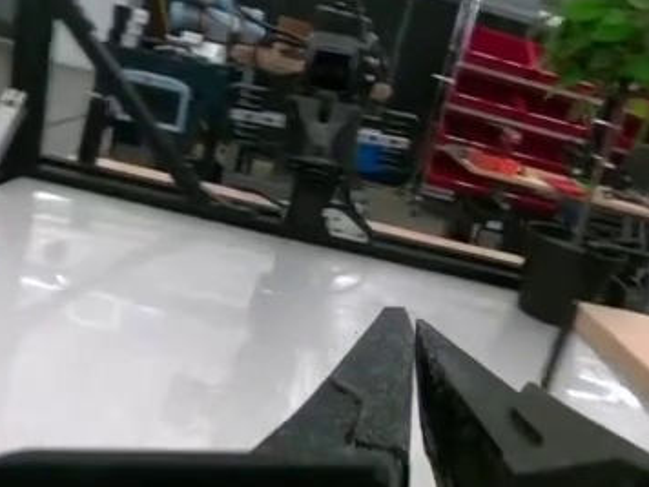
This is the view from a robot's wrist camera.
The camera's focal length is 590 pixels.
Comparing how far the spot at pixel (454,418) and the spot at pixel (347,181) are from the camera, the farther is the spot at pixel (347,181).
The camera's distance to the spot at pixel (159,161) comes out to seventy-four centimetres.
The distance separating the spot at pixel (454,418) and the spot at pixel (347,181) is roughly seventy centimetres.
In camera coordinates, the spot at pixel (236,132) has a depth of fifty-nine centimetres.
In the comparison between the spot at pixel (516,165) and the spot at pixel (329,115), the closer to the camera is the spot at pixel (329,115).
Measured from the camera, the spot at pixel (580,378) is fifty-eight centimetres away.
